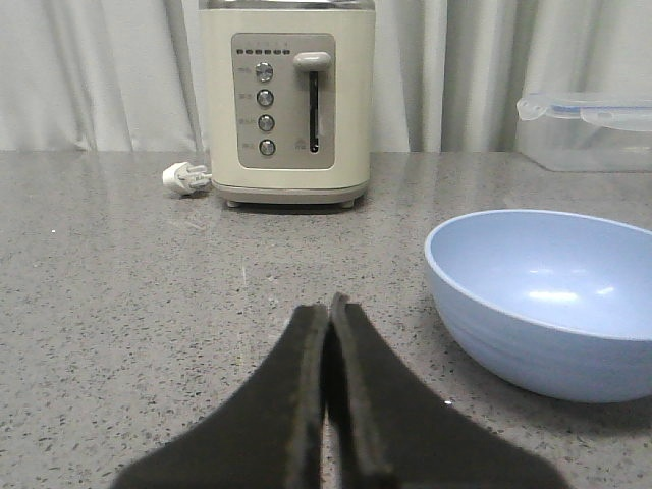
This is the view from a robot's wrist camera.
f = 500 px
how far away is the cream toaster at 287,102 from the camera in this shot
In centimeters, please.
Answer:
41 cm
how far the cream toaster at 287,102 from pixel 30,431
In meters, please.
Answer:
0.29 m
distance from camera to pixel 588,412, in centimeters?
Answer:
23 cm
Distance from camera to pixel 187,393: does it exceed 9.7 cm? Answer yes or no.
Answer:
yes
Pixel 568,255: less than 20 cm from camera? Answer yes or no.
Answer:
no
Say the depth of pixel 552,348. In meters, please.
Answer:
0.19 m
